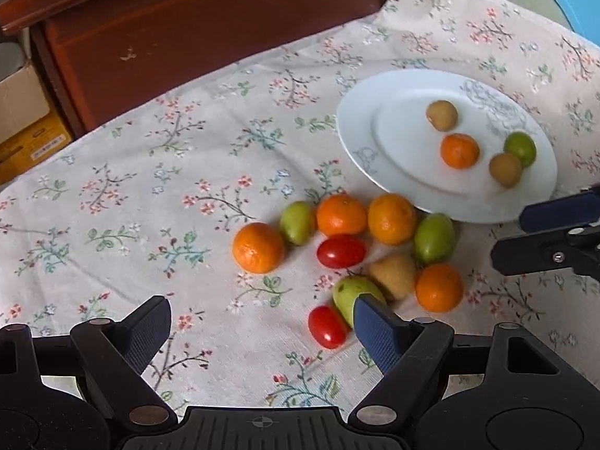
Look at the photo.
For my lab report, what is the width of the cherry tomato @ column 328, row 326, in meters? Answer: That'd be about 0.019 m.
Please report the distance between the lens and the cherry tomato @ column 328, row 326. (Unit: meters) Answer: It's about 0.202 m away.
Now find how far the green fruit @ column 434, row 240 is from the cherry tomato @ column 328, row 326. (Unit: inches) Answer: About 3.4 in, straight-line.
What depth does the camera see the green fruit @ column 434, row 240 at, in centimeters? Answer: I'd say 22.5 cm.
